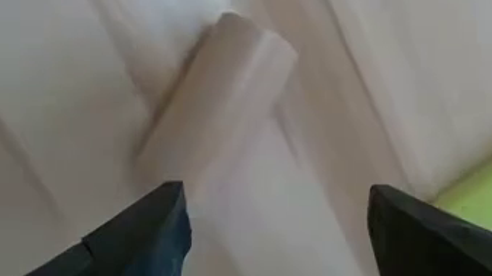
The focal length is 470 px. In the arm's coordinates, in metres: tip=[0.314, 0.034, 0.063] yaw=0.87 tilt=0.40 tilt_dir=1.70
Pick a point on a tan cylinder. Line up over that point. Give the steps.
Tan cylinder: pixel (216, 100)
Spot straight below the gripper: (228, 163)
Offset right in the picture: about -0.004 m
Offset up in the picture: about 0.022 m
Picture right, in the arm's axes = (cos(yaw), sin(yaw)) = (cos(0.87), sin(0.87)) = (0.645, 0.764)
Picture up, in the arm's axes = (-sin(yaw), cos(yaw)) = (-0.764, 0.645)
Move = offset right * picture right + offset up * picture up = -0.004 * (0.645, 0.764) + 0.022 * (-0.764, 0.645) = (-0.019, 0.011) m
Target = tip + move = (0.314, 0.034) + (-0.019, 0.011) = (0.295, 0.045) m
Distance to move = sqrt((-0.019)^2 + 0.011^2) = 0.022 m
Already lined up (within 0.02 m)? 0.022 >= 0.02, so no
